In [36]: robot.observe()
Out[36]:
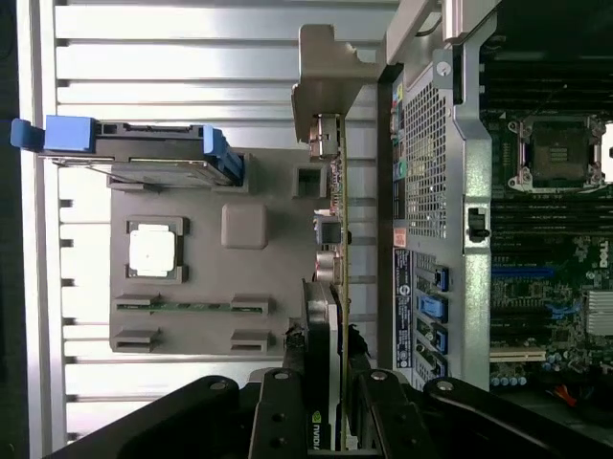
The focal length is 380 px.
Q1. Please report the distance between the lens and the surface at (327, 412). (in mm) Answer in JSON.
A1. {"value_mm": 130}

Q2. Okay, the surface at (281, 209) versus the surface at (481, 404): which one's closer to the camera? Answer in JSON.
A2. {"value": "surface at (481, 404)"}

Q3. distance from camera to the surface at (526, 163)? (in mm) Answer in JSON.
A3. {"value_mm": 368}

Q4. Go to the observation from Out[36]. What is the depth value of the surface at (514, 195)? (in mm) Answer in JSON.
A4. {"value_mm": 370}

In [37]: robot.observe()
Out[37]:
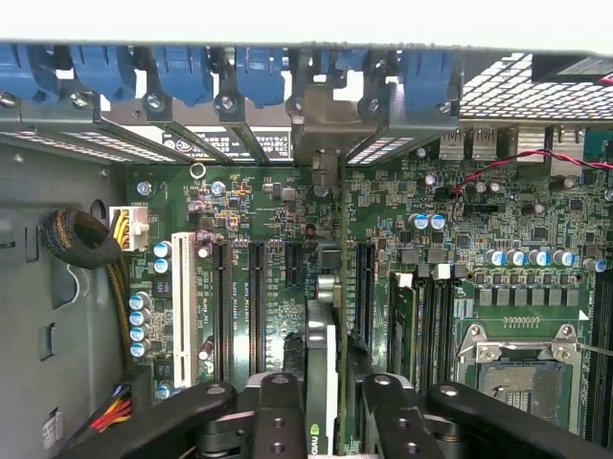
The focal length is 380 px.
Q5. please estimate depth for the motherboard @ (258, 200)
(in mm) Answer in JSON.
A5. {"value_mm": 215}

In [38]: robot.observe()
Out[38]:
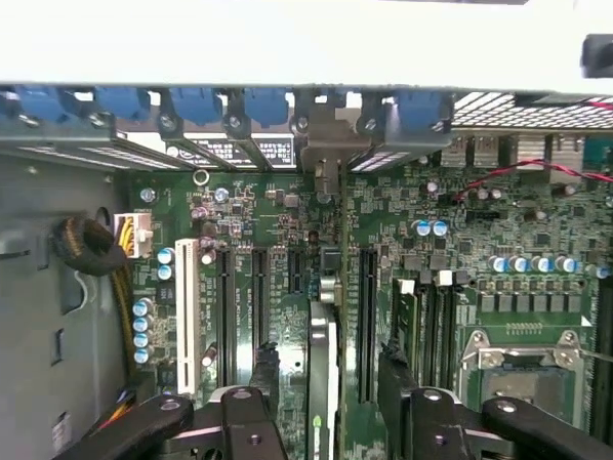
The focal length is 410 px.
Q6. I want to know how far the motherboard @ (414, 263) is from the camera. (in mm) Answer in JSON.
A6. {"value_mm": 231}

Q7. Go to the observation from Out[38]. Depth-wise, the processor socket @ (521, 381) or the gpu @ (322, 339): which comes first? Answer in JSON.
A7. {"value": "gpu"}

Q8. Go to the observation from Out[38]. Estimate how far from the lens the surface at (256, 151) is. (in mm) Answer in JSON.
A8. {"value_mm": 157}

